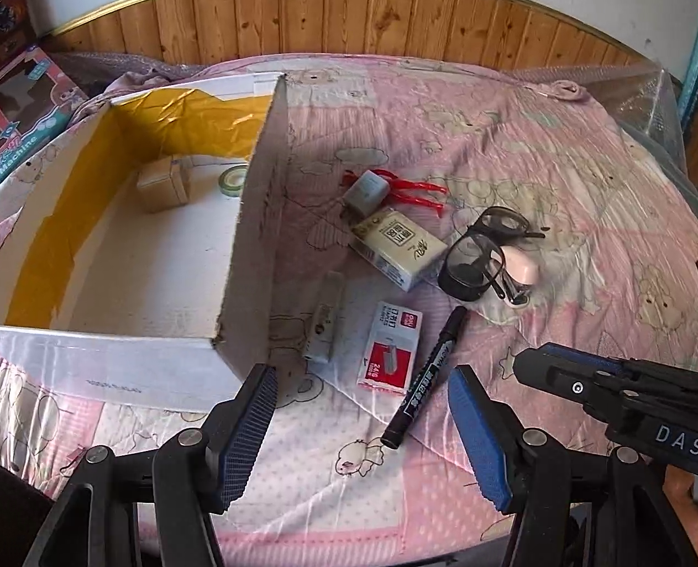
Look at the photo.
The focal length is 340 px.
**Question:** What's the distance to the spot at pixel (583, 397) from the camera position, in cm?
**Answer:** 11.7 centimetres

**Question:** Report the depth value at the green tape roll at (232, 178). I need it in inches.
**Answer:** 14.6 inches

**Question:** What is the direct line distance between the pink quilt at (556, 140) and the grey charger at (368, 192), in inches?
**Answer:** 17.3 inches

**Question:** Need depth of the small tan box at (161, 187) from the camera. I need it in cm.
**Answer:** 32.0 centimetres

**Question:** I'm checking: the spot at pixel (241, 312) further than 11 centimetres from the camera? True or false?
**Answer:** true

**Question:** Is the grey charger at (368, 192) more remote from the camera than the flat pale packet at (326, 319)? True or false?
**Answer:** true

